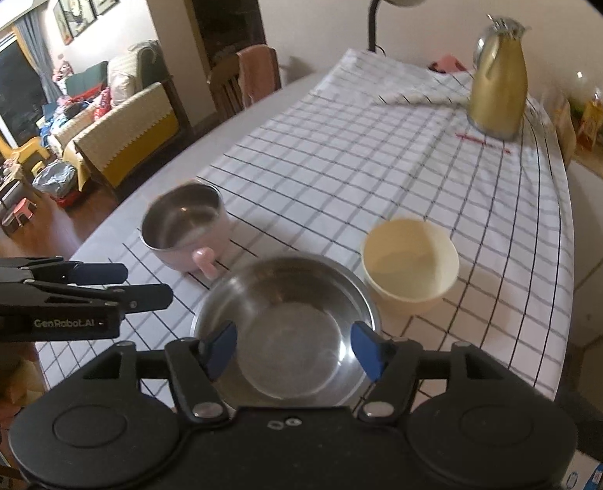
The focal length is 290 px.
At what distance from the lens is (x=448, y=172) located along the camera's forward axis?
0.477m

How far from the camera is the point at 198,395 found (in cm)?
5.8

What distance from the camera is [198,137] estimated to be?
86.43 inches

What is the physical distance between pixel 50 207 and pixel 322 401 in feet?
10.119

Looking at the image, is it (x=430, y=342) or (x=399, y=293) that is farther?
(x=399, y=293)

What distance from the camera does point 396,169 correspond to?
19.37 inches

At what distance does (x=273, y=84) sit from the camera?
1228mm

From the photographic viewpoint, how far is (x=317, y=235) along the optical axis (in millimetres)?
419

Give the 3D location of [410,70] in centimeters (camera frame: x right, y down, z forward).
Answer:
(33.6, -54.1, 72.9)

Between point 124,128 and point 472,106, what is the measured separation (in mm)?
1955

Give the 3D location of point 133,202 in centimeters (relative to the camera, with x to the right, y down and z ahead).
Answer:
(-35.4, -9.5, 53.5)

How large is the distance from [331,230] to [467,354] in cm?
34.9

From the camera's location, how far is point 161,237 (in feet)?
1.323

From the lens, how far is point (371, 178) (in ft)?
1.583

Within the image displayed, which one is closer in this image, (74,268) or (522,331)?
(74,268)

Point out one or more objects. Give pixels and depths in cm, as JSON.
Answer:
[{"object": "gold thermos jug", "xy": [497, 79], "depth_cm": 44.9}, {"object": "cream bowl", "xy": [409, 262], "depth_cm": 36.4}, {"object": "shallow steel plate", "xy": [284, 325], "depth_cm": 33.5}, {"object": "pink steel-lined bowl", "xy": [182, 227], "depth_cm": 42.5}]

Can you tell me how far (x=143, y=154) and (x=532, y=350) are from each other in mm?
2244

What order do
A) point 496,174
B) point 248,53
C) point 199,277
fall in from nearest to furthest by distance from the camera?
1. point 199,277
2. point 496,174
3. point 248,53
